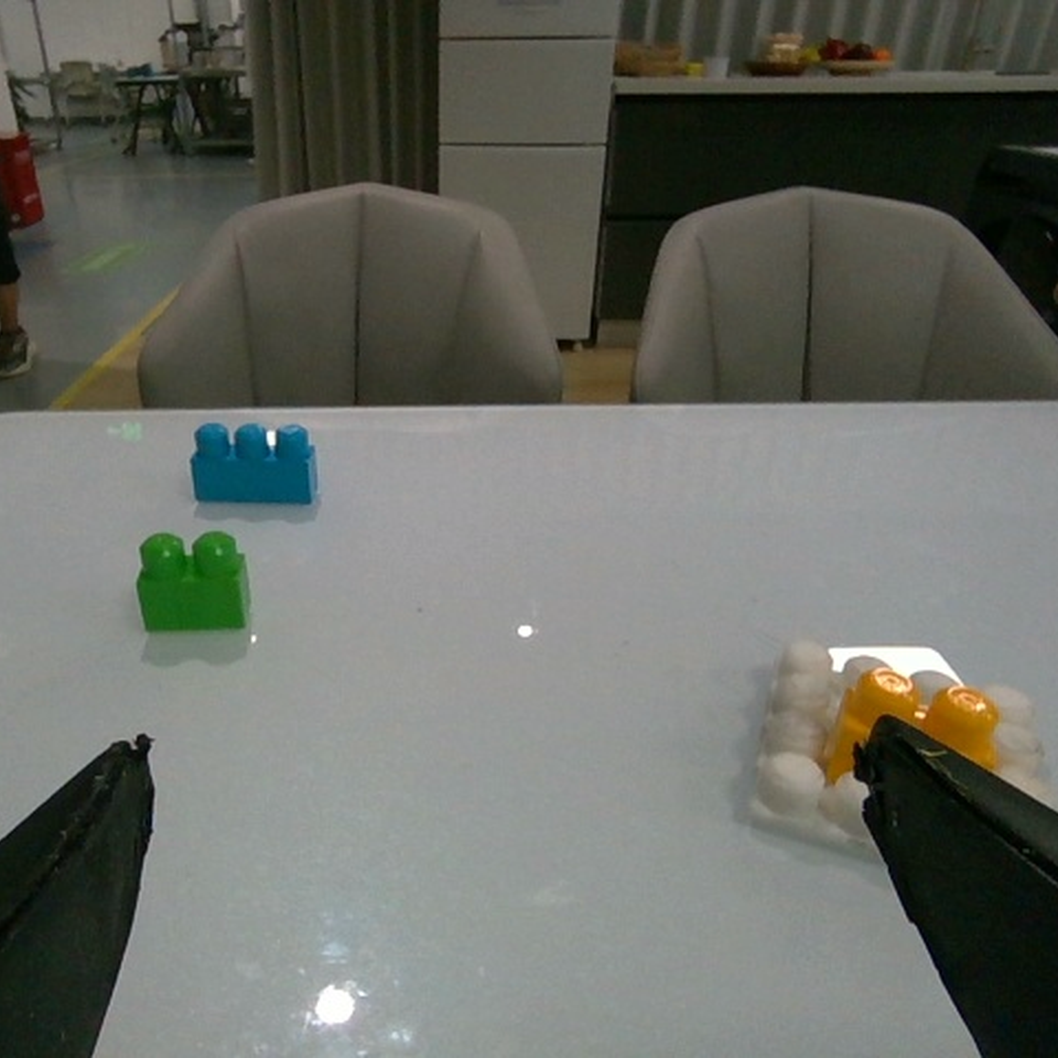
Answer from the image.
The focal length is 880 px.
The object referred to as the block at pixel x=250, y=472 is roughly ten centimetres long.
Side to side, the width of the block at pixel x=250, y=472 is about six centimetres.
